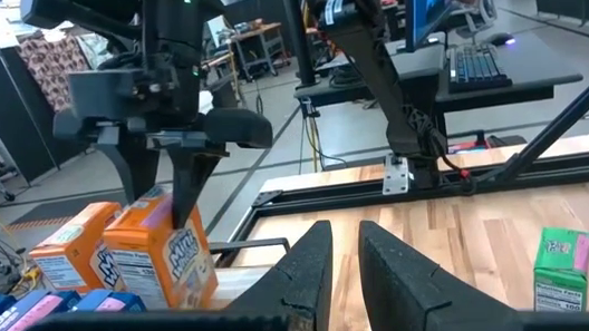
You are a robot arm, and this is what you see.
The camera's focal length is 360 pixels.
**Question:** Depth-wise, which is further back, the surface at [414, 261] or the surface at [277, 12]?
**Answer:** the surface at [277, 12]

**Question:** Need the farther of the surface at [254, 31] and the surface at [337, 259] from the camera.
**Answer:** the surface at [254, 31]

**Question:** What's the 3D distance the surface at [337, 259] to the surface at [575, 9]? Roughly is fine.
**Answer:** 585 centimeters

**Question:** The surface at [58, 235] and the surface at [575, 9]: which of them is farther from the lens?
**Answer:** the surface at [575, 9]

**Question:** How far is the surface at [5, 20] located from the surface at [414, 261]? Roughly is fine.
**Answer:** 603 centimeters

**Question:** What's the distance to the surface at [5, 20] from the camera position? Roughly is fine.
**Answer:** 460 centimeters

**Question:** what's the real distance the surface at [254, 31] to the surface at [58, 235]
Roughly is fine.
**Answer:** 572 centimeters

